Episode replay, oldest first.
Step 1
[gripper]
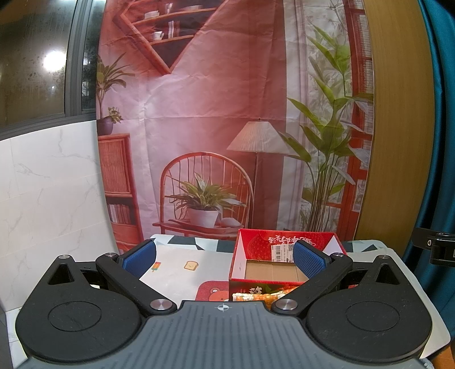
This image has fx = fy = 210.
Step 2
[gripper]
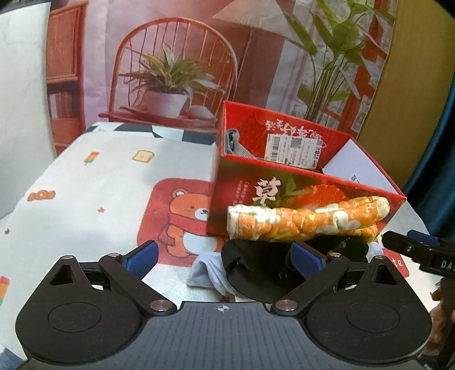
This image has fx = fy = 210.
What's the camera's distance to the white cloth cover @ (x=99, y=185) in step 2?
31.7cm
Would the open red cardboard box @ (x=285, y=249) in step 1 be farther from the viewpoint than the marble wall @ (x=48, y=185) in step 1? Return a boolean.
false
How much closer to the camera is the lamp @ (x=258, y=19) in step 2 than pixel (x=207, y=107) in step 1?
30.1cm
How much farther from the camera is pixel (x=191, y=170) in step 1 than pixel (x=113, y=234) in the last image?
59.2cm
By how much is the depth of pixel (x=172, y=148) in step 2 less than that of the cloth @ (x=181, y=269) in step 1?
16.1cm
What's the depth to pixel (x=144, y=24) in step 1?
64.8cm
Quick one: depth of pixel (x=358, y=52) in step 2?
47.5cm
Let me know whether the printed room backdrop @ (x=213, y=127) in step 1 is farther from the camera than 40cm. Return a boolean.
true
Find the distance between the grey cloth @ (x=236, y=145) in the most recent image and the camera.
32.2cm
